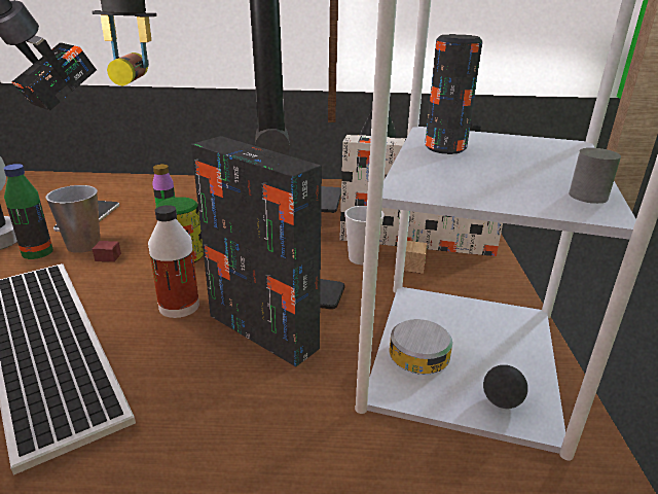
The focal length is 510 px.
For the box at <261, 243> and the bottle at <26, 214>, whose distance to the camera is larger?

bottle

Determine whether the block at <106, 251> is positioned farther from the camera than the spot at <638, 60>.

no

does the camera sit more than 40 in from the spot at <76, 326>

no

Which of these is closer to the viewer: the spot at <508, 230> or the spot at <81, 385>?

spot at <81, 385>

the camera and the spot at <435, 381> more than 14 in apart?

yes

